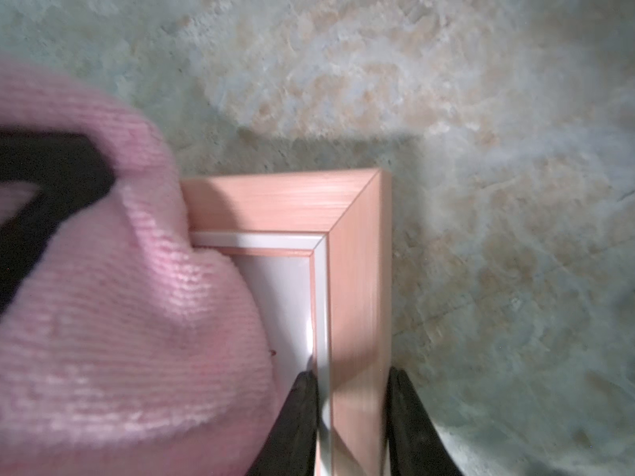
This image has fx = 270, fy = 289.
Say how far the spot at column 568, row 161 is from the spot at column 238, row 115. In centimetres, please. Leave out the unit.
10.4

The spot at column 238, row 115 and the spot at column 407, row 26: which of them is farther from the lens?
spot at column 238, row 115

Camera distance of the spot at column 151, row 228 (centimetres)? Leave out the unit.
8.2

